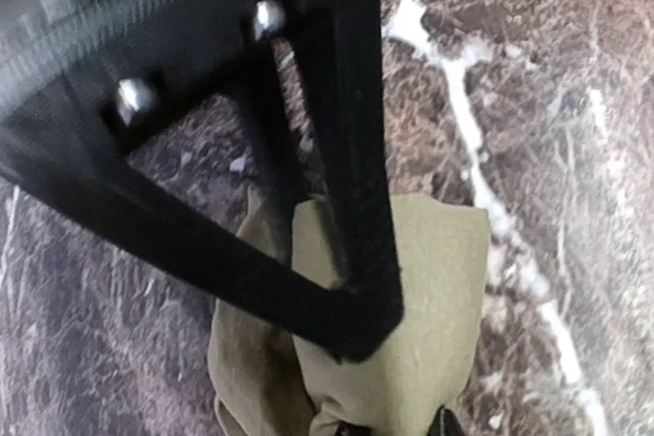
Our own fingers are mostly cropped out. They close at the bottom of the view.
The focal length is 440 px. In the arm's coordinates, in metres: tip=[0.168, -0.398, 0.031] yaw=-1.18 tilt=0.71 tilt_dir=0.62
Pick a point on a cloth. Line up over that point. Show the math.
Cloth: at (390, 394)
Spot straight below the gripper: (415, 411)
Offset right in the picture ≈ 0.000 m
Offset up in the picture ≈ 0.012 m
Picture right, in the arm's axes = (cos(yaw), sin(yaw)) = (cos(-1.18), sin(-1.18)) = (0.381, -0.925)
Picture up, in the arm's axes = (-sin(yaw), cos(yaw)) = (0.925, 0.381)
Move = offset right × picture right + offset up × picture up = 0.000 × (0.381, -0.925) + 0.012 × (0.925, 0.381) = (0.011, 0.005) m
Goal = tip + move = (0.168, -0.398) + (0.011, 0.005) = (0.179, -0.393) m
Distance to move = √(0.011² + 0.005²) = 0.012 m
Lined up to begin with (within 0.02 m)? 0.012 < 0.02, so yes
